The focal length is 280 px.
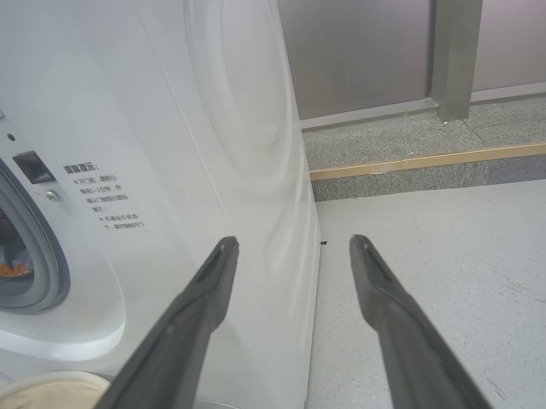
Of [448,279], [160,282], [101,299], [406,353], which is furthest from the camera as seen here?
[448,279]

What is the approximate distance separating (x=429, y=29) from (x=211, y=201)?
102.6 cm

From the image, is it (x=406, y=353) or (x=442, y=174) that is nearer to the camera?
(x=406, y=353)

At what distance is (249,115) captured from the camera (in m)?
0.308

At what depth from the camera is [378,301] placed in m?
0.079

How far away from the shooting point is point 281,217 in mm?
396

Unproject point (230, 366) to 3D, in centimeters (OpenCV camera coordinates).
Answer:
(-4.3, 16.3, 28.5)

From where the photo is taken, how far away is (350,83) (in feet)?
3.274

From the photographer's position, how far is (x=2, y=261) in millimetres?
384

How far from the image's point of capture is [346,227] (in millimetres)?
785

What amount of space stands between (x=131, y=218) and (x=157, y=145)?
0.051 metres

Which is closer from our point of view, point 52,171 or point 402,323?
point 402,323

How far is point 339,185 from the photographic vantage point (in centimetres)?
86.9

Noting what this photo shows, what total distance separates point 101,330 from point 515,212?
902 millimetres

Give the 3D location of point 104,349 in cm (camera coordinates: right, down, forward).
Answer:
(-19.0, 16.4, 32.5)

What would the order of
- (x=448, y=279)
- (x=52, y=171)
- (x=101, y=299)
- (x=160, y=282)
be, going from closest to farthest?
(x=52, y=171) < (x=160, y=282) < (x=101, y=299) < (x=448, y=279)

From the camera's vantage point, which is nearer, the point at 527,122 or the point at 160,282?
the point at 160,282

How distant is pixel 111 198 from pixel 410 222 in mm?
741

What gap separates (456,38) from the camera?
77.4 centimetres

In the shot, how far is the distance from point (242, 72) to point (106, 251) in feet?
0.689

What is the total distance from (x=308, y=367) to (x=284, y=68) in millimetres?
522

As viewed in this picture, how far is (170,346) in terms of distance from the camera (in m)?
0.066

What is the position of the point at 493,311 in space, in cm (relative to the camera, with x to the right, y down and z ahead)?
(42.1, 20.6, 49.4)
